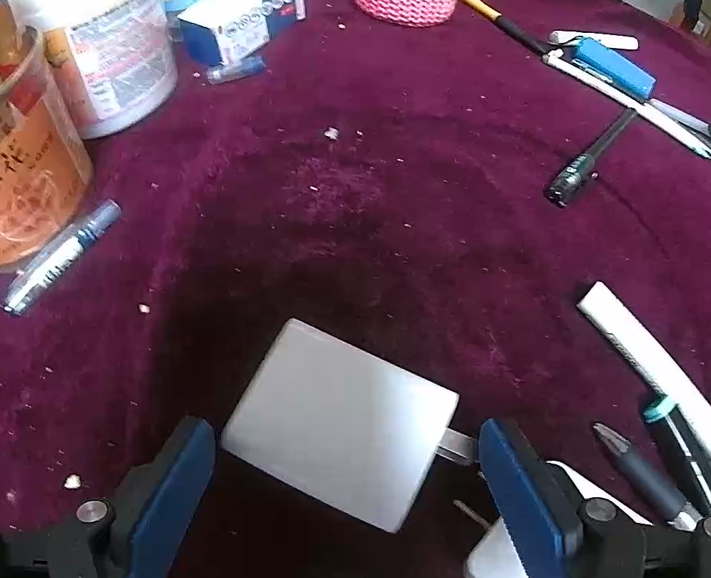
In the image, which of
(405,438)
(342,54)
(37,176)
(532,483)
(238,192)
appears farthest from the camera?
(342,54)

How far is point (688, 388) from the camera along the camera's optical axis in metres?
0.142

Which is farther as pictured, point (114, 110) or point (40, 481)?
point (114, 110)

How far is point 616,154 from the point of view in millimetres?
226

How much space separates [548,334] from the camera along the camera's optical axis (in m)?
0.164

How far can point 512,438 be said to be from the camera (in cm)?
9.9

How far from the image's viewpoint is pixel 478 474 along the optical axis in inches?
5.35

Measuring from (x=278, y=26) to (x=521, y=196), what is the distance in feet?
0.596

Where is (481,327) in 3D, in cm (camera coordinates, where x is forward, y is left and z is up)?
(16.3, -4.8, -1.4)

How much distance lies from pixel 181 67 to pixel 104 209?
116 mm

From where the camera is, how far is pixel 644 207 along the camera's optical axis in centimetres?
20.8

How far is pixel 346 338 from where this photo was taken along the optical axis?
0.156 meters

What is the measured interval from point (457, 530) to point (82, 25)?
0.249 m

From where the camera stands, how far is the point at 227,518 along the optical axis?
4.84 inches

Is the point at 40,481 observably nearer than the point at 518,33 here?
Yes

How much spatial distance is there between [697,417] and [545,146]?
0.523 feet

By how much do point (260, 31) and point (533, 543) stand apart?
0.277 metres

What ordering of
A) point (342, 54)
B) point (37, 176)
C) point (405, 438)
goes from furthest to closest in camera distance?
point (342, 54) → point (37, 176) → point (405, 438)

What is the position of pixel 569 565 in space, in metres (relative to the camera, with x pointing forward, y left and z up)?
(0.060, -0.039, -0.049)

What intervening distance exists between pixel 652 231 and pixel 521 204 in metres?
0.084

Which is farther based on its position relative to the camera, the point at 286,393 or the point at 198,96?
the point at 198,96

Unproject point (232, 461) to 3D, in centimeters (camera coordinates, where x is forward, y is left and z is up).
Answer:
(13.2, 4.0, -5.6)

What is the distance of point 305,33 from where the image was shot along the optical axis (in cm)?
25.2
